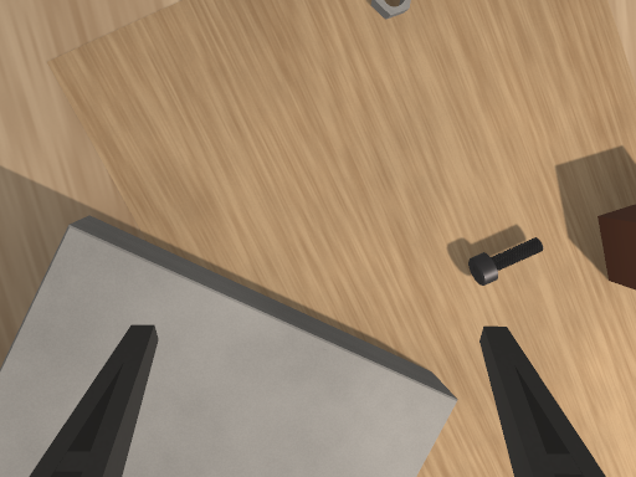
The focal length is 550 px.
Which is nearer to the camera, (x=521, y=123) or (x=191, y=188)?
(x=191, y=188)

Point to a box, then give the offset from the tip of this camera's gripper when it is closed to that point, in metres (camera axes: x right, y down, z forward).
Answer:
(210, 373), offset (-0.046, 0.039, 0.129)

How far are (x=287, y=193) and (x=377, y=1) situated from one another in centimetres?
9.5

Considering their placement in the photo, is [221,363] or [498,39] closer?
[221,363]

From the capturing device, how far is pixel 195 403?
0.233 metres

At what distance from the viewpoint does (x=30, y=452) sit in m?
0.225

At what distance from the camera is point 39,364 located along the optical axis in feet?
0.721

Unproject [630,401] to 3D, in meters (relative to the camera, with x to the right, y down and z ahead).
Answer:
(0.176, 0.092, 0.309)

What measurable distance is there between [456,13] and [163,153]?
15.2cm

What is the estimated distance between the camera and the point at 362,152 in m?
0.263

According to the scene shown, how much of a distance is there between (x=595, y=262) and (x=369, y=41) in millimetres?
166

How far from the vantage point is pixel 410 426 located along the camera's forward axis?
251 mm

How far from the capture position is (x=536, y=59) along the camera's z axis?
0.886 ft

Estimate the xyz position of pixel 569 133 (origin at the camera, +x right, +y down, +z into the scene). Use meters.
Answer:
(0.128, -0.053, 0.279)

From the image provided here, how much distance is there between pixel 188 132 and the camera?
0.249 m

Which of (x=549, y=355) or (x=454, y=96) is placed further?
(x=549, y=355)

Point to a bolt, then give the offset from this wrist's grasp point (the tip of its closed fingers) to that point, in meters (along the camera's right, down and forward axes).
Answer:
(501, 261), offset (0.091, -0.006, 0.169)

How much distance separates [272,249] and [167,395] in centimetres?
8.1

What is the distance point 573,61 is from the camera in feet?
0.897
